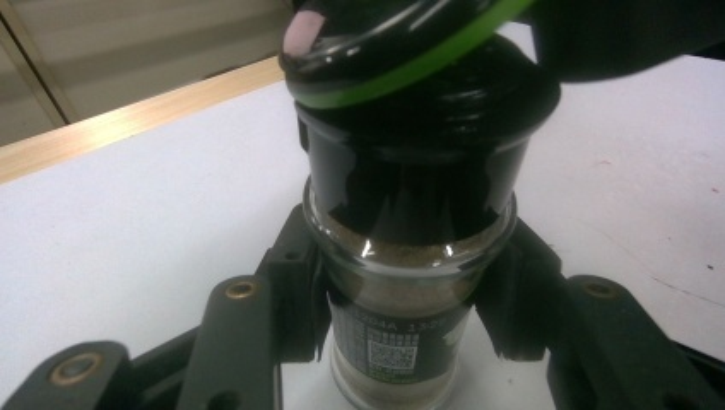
Prompt: Can you tell how far the spice jar at column 400, row 282 is from the camera? Round it.
Response: ~6 cm

Prompt: Work out how far pixel column 228, row 135 is from the camera's viewpoint. Round it.
Response: ~24 cm

Prompt: Pixel column 471, row 296 vs pixel column 529, row 383, which is nearer the lens?
Response: pixel column 471, row 296

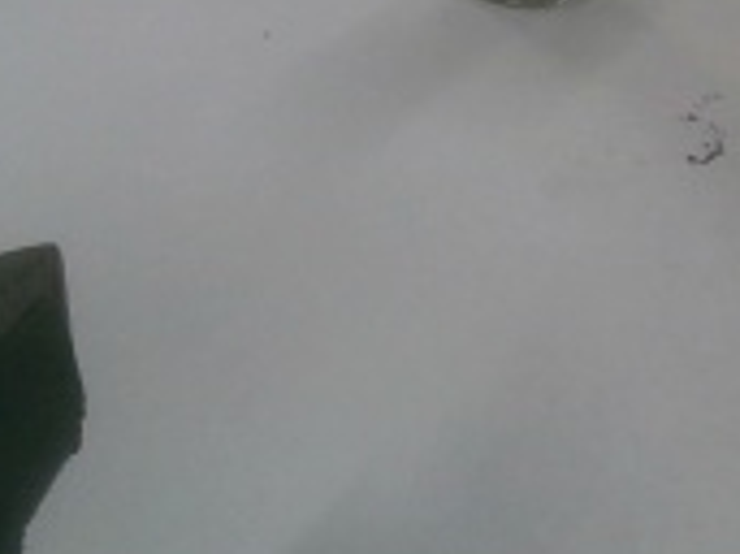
Prompt: Can you tell how far pixel column 144, row 235 is from the camera? Round it.
Response: ~19 cm

Prompt: Work out how far pixel column 508, row 188 is from the camera's viewpoint. Round it.
Response: ~21 cm

Prompt: Pixel column 322, row 512 vs pixel column 123, row 110, which is nearer the lens?
Response: pixel column 322, row 512

